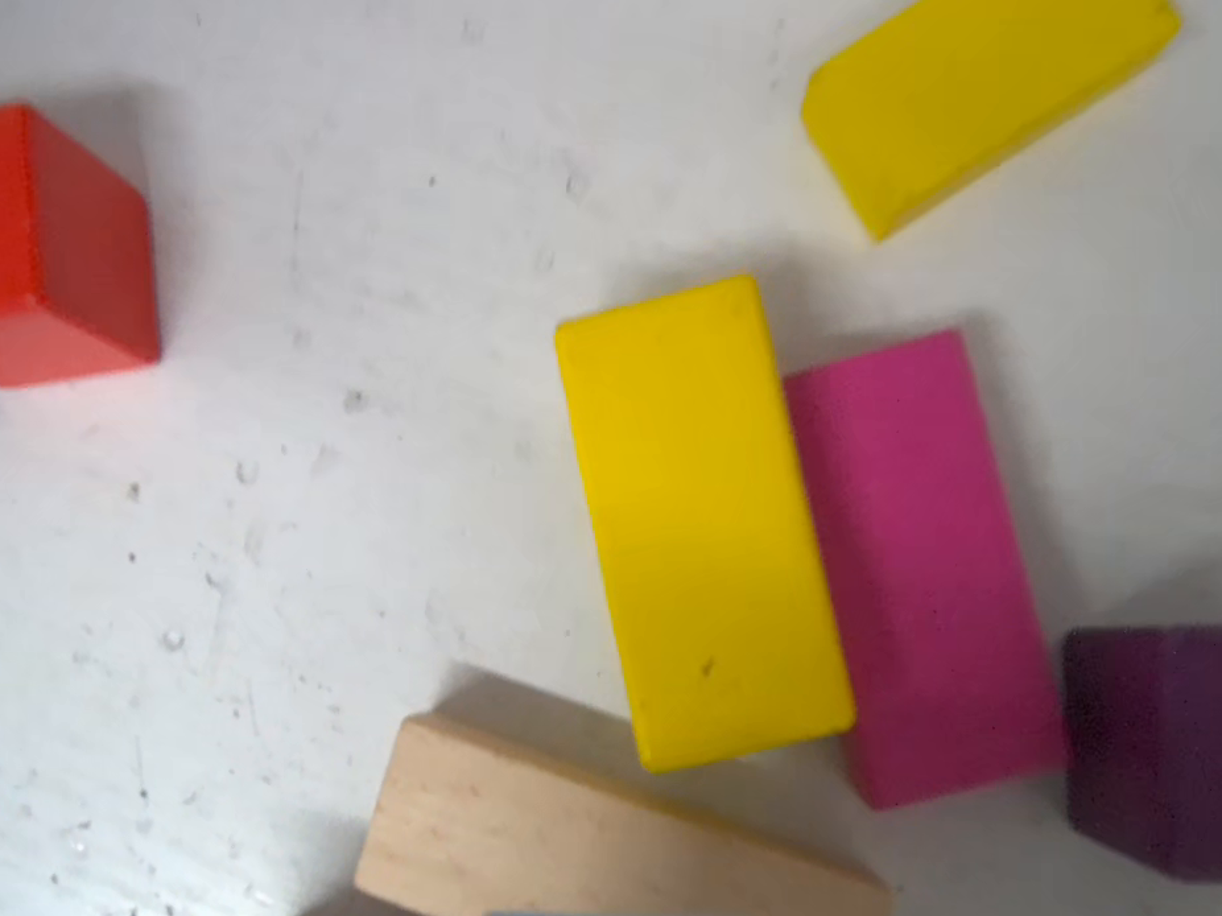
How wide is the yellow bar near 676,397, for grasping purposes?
approx. 2.8 centimetres
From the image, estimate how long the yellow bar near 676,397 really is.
approx. 5.7 centimetres
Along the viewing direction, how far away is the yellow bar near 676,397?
approx. 11.8 centimetres
